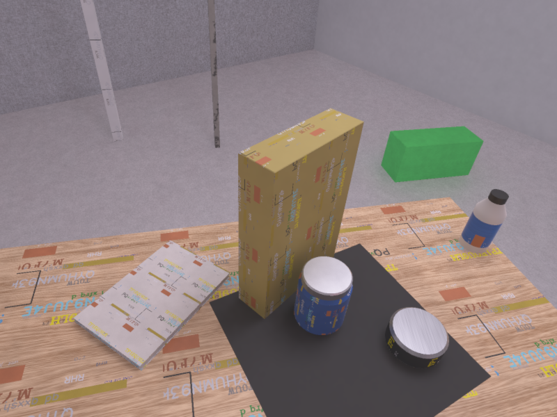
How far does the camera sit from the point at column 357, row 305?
62.4 centimeters
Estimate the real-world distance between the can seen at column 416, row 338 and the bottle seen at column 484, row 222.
28.3 centimeters
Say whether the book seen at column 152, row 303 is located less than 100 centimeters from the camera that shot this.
yep
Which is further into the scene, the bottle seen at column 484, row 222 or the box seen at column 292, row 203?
the bottle
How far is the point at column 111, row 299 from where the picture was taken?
58.9 centimeters
